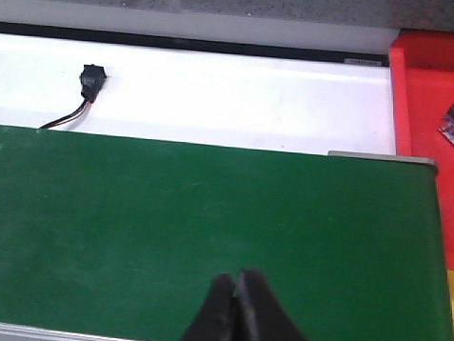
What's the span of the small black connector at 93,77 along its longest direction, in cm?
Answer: About 3.6 cm
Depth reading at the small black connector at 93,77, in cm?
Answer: About 47.1 cm
